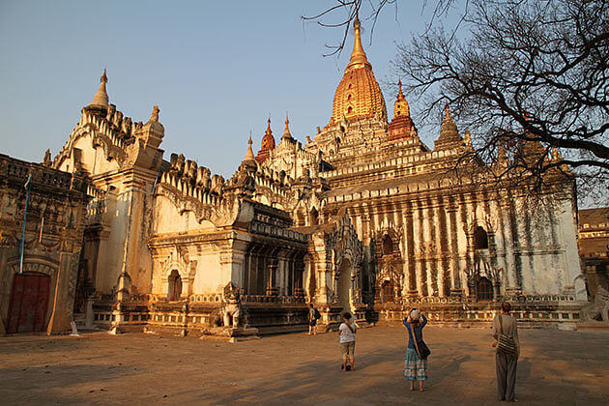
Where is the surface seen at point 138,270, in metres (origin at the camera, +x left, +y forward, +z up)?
(8.03, 21.19, -3.25)

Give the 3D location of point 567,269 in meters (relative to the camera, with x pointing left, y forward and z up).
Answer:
(-15.18, 25.22, -3.82)

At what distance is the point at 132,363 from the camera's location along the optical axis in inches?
447

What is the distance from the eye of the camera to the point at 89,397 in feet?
25.3

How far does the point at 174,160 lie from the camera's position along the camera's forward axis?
24.2m

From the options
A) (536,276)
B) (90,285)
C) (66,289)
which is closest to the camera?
(66,289)

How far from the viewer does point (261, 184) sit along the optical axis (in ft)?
129

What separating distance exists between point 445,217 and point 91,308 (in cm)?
2205

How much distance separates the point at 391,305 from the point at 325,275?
8.37 meters

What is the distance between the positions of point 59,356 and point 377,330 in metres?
16.9

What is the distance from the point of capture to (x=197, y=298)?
1948 cm

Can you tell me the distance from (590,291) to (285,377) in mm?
46658

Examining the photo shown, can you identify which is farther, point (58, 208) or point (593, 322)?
point (593, 322)

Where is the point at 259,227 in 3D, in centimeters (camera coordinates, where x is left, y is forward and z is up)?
(216, 2103, -118)

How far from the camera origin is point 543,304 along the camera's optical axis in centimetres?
2533

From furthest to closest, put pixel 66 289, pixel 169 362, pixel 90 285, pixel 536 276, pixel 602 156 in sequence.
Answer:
1. pixel 536 276
2. pixel 90 285
3. pixel 66 289
4. pixel 169 362
5. pixel 602 156

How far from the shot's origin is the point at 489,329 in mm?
25359

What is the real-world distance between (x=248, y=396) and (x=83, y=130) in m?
22.0

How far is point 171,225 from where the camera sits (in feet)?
69.9

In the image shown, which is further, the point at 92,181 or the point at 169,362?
the point at 92,181

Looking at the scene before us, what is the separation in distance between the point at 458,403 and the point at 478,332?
17495 millimetres

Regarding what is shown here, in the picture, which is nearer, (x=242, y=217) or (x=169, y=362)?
(x=169, y=362)

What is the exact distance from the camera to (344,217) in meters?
26.3
